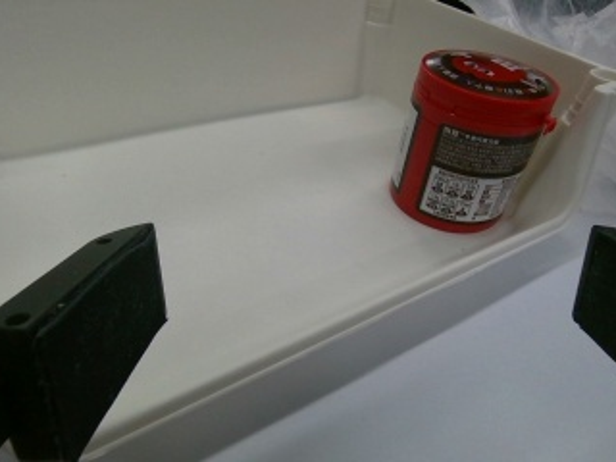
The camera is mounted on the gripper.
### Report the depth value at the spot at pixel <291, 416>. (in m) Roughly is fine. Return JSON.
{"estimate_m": 0.15}

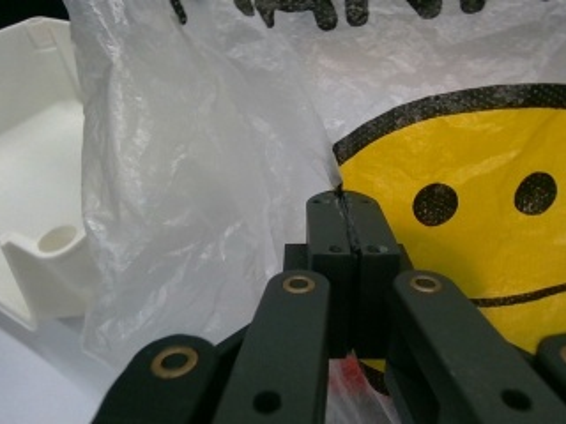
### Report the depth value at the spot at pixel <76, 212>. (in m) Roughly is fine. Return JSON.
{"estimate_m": 0.30}

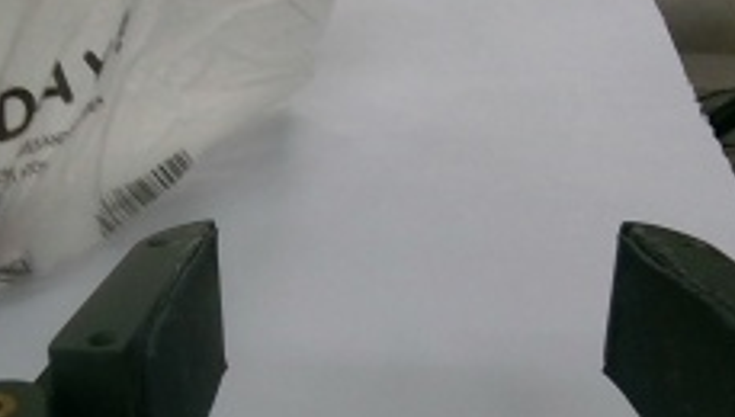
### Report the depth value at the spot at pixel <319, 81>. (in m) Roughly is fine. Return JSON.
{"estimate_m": 0.30}

